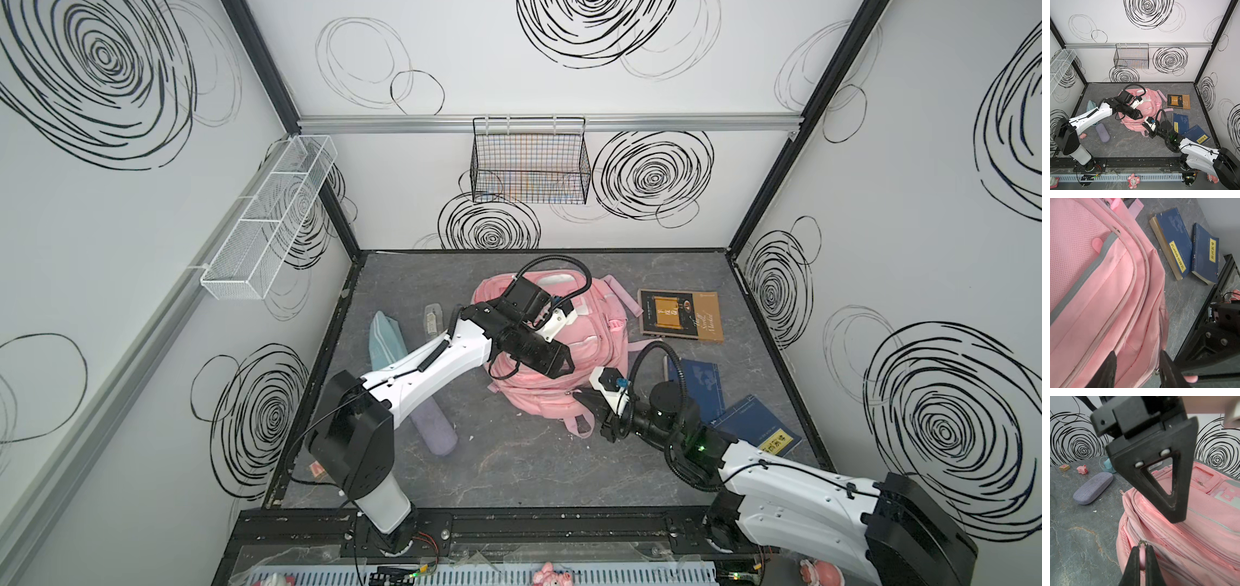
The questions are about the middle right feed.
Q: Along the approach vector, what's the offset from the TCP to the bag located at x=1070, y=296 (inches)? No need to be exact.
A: 2 inches.
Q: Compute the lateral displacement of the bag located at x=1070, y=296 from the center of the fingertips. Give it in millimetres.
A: Left 79 millimetres.
